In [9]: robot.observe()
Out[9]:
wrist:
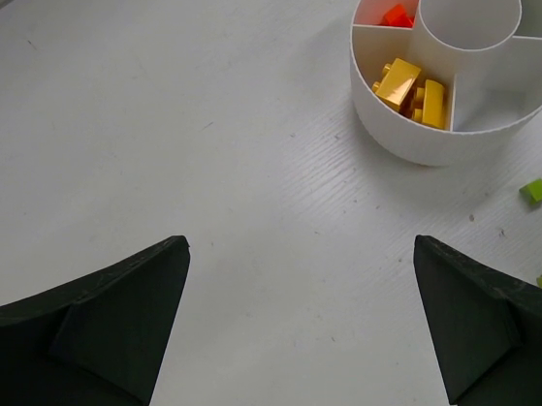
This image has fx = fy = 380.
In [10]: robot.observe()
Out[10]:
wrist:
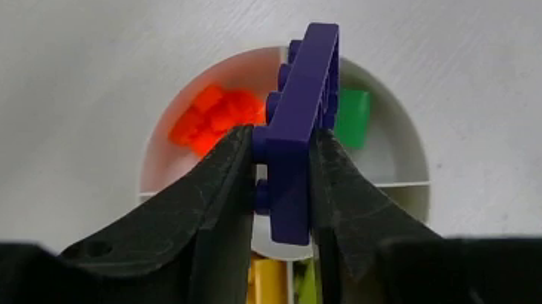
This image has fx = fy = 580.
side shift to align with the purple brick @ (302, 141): right: 0.006 meters
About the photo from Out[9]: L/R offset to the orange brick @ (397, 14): right: 0.077 meters
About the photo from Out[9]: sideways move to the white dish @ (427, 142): right: 0.085 meters
